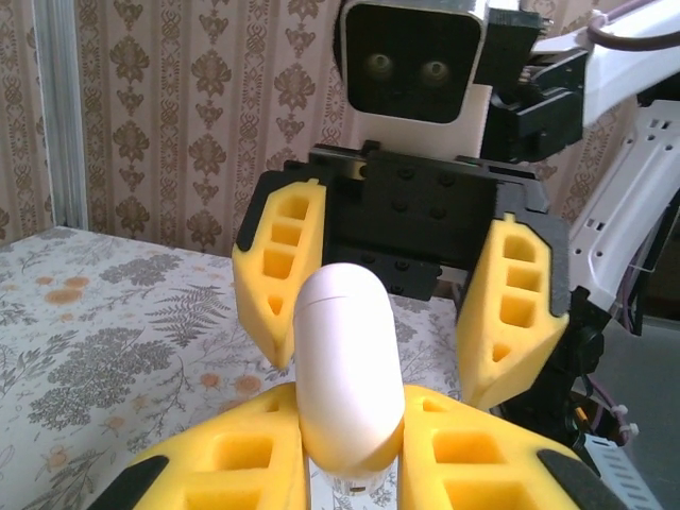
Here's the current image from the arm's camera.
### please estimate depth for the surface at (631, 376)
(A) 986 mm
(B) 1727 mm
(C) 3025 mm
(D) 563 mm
D

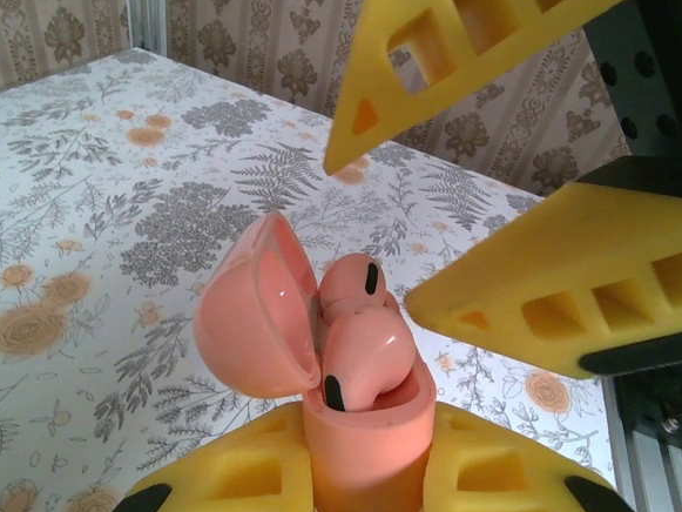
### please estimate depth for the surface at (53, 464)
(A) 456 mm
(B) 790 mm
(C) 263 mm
C

